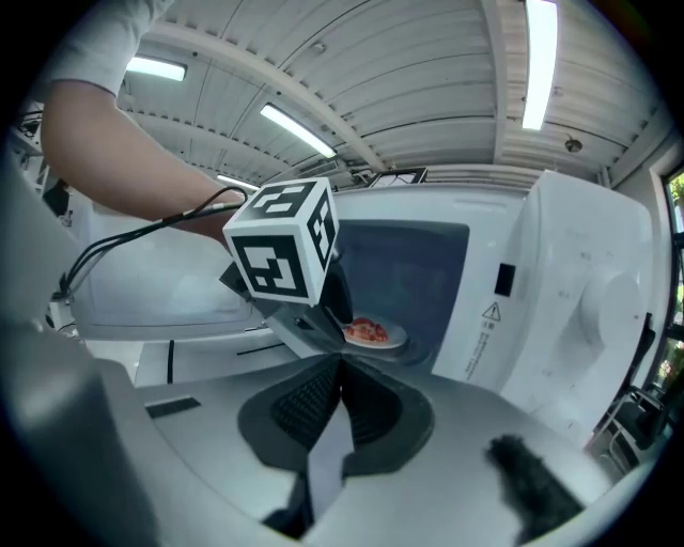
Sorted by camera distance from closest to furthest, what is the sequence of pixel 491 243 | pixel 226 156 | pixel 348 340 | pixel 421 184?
pixel 491 243 < pixel 421 184 < pixel 348 340 < pixel 226 156

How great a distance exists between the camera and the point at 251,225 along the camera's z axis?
0.090m

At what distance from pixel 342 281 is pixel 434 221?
130 millimetres

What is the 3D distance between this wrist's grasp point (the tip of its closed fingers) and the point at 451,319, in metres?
0.092

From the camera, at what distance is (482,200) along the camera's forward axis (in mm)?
95

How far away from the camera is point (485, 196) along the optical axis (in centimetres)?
9.3

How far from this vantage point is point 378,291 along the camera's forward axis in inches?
16.34

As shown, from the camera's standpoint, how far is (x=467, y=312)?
0.103 metres

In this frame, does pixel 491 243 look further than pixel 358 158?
No

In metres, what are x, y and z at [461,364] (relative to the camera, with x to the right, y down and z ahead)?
(0.092, 0.074, 0.101)

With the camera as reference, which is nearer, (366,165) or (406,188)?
(406,188)

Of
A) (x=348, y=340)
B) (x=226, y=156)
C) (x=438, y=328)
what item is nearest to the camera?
(x=348, y=340)

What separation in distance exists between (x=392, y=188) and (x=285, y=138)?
3.197 m

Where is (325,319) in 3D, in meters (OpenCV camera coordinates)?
(-0.023, 0.058, 0.187)

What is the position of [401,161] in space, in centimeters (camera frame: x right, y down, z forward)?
(101.4, -197.0, 247.9)

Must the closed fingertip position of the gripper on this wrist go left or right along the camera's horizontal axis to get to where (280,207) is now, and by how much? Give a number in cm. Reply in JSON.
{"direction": "left", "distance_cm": 3.5}

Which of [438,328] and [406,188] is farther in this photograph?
[438,328]

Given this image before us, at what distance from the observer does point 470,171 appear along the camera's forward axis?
1.824m

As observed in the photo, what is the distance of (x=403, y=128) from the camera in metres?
1.725

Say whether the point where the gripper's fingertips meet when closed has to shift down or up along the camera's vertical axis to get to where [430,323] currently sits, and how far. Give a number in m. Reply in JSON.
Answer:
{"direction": "down", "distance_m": 0.063}

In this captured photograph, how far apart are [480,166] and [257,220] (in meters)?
2.999

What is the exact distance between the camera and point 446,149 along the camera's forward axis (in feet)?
6.091

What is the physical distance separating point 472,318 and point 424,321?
0.861ft

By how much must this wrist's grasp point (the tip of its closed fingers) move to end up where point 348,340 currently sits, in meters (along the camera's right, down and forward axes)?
(0.013, 0.048, 0.118)

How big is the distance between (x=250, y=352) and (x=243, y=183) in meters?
4.985

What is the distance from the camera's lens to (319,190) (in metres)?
0.107

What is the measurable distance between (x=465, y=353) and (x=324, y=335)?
0.152 metres
